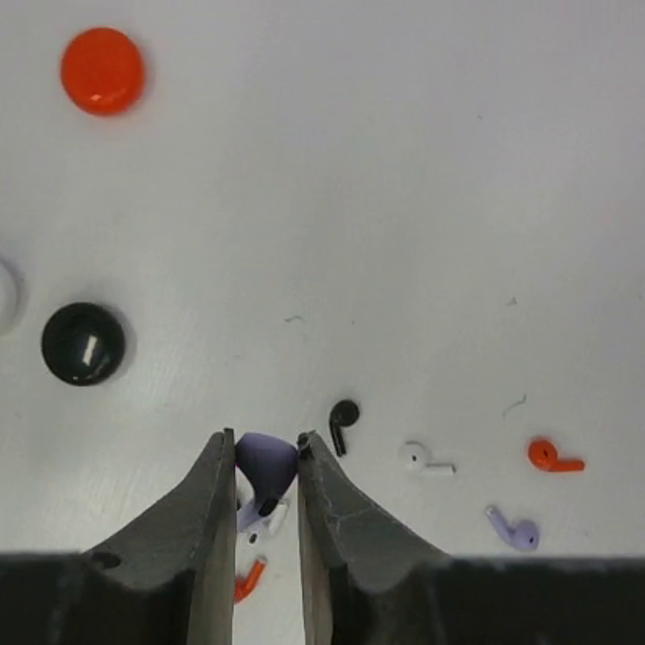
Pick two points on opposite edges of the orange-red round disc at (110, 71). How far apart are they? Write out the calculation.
Actual span ≈ 4.7 cm
Edges: (61, 71), (142, 71)
Span in pixels = 142 − 61 = 81 px
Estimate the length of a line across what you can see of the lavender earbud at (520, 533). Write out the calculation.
Actual span ≈ 2.7 cm
Edges: (492, 523), (538, 540)
Span in pixels = √((538 − 492)² + (540 − 523)²) = 49 px
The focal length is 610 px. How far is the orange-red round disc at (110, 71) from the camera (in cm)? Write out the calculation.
Depth = focal length × actual span ÷ span in pixels = 610 × 4.7 ÷ 81 = 35.4 cm
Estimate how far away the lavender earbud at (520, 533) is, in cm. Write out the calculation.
Depth = focal length × actual span ÷ span in pixels = 610 × 2.7 ÷ 49 = 33.6 cm
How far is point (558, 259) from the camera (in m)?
0.344
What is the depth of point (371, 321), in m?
0.352
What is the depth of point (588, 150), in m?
0.342
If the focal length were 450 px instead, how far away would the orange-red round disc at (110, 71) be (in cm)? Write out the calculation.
Depth = focal length × actual span ÷ span in pixels = 450 × 4.7 ÷ 81 = 26.1 cm
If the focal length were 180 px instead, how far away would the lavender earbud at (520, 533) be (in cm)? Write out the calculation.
Depth = focal length × actual span ÷ span in pixels = 180 × 2.7 ÷ 49 = 9.9 cm
